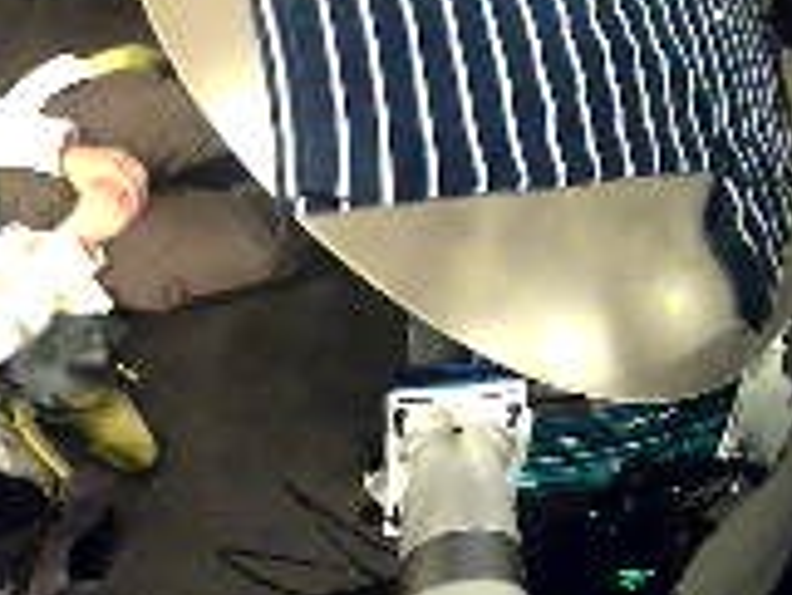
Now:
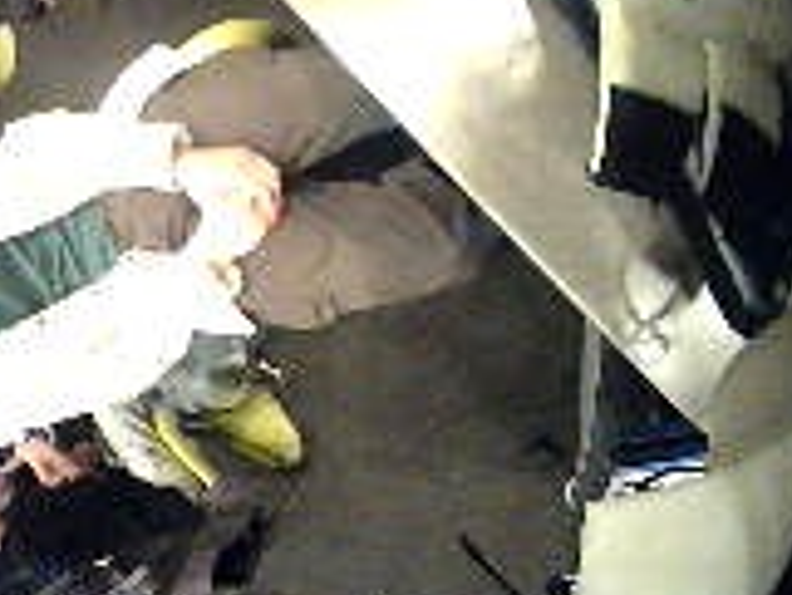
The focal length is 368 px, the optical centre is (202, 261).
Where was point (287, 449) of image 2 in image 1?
[140, 451]
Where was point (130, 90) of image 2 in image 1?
[35, 87]
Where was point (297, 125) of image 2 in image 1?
[168, 138]
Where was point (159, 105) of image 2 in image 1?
[58, 104]
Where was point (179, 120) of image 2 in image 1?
[73, 119]
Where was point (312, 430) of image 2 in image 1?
[164, 433]
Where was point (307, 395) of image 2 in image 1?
[160, 399]
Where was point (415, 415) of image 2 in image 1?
[258, 418]
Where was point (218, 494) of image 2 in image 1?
[72, 488]
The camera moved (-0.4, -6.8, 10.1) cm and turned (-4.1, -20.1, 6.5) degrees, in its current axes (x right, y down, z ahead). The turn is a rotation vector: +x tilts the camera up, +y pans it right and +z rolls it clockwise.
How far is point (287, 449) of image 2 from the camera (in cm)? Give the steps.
Same point in image 1: (140, 451)
Lens distortion: too large to triangulate
Depth ≈ 135.3 cm
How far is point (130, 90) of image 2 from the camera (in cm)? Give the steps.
Same point in image 1: (35, 87)
Lens distortion: too large to triangulate
Depth ≈ 55.1 cm
